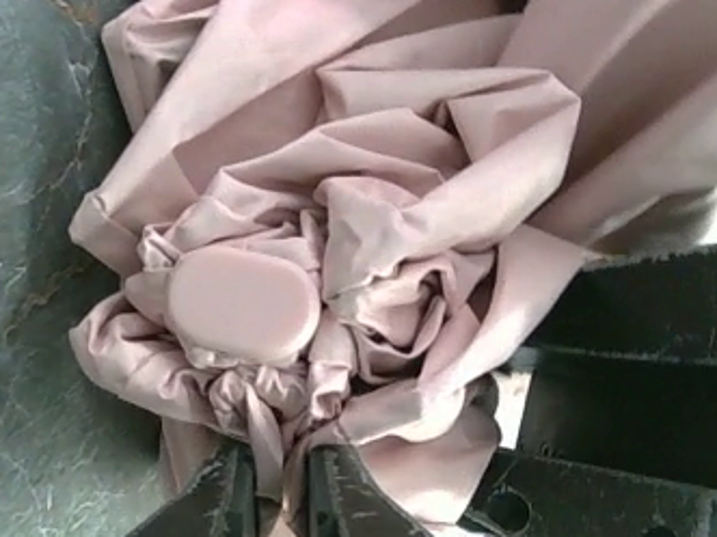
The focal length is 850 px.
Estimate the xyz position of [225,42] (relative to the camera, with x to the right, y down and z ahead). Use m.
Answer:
(-0.024, -0.040, 0.151)

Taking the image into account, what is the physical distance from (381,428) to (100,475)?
0.063m

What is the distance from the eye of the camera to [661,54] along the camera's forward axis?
143mm

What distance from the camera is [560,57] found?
0.495 feet

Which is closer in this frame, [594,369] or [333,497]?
[333,497]

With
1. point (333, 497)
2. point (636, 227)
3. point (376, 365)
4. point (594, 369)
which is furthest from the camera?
point (594, 369)

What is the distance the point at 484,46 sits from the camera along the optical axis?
16.7 cm

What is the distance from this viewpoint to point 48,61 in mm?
138

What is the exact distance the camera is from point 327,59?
0.529 ft

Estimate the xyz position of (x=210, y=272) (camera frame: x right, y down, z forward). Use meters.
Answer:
(-0.022, 0.001, 0.126)

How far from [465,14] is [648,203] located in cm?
5.4

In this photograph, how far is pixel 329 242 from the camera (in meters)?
0.131

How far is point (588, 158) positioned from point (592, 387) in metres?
0.054

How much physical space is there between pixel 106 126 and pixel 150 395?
0.178 feet

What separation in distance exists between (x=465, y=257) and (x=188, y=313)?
48 millimetres

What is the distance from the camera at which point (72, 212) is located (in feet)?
0.482

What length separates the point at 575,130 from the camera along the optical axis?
0.510 feet

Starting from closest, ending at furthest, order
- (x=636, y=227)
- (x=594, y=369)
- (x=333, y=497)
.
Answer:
(x=333, y=497) → (x=636, y=227) → (x=594, y=369)

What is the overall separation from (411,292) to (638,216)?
0.163 ft

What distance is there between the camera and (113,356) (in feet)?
0.441

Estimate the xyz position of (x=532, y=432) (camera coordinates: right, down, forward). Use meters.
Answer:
(0.041, 0.039, 0.200)

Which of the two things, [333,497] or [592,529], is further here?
[592,529]

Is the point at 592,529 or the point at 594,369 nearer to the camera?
the point at 592,529
